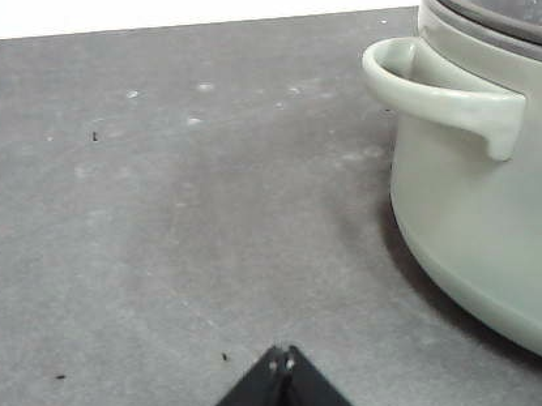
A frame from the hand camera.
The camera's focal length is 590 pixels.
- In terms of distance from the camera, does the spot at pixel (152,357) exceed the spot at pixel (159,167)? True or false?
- false
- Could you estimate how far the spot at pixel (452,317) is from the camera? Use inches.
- The spot at pixel (452,317) lies at roughly 11.2 inches from the camera.
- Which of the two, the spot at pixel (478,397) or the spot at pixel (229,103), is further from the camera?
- In terms of distance to the camera, between the spot at pixel (478,397) and the spot at pixel (229,103) the larger belongs to the spot at pixel (229,103).
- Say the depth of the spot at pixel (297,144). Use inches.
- The distance between the lens and the spot at pixel (297,144) is 17.6 inches.
